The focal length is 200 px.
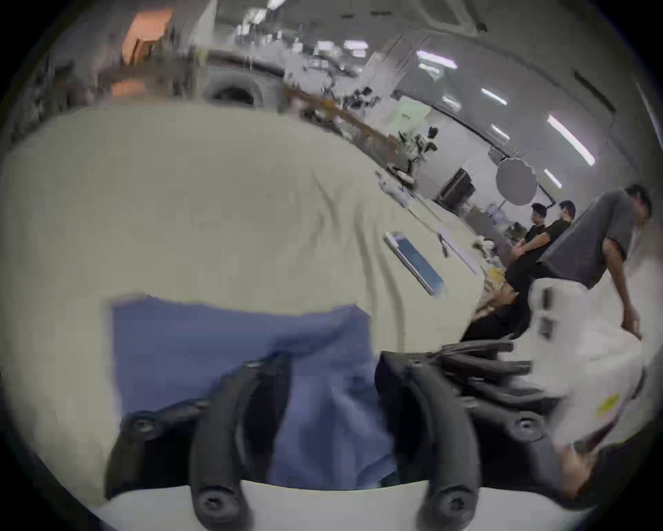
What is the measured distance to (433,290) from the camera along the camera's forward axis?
1.138ft

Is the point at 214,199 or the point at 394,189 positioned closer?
the point at 214,199

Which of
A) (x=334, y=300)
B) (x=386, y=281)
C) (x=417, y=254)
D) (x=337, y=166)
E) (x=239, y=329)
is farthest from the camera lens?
(x=337, y=166)

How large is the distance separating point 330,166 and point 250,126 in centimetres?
31.9

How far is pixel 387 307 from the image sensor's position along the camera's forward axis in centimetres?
27.0

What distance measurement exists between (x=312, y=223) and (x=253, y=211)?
0.095 meters

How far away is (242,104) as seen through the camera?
0.995 meters

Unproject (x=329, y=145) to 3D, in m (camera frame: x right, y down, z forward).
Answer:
(-0.012, -0.532, 0.764)

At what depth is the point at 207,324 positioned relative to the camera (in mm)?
137

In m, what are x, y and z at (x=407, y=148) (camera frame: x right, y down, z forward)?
(1.620, -2.536, 3.543)

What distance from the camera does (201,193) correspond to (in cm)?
23.2

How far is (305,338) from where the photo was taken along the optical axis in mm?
165

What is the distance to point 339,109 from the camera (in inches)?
53.35

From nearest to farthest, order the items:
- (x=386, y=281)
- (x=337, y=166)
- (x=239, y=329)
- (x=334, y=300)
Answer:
1. (x=239, y=329)
2. (x=334, y=300)
3. (x=386, y=281)
4. (x=337, y=166)

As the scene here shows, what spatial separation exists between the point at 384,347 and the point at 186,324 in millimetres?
213

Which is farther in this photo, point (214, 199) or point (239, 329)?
point (214, 199)

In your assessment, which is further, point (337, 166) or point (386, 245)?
point (337, 166)

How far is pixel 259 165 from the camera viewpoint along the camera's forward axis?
35.5 cm

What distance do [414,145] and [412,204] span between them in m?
3.780

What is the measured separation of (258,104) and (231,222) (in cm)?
143.3

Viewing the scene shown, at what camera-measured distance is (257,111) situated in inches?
28.84

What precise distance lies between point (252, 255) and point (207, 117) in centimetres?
61.7

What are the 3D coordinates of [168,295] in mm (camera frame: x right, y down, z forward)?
(-148, 27, 137)
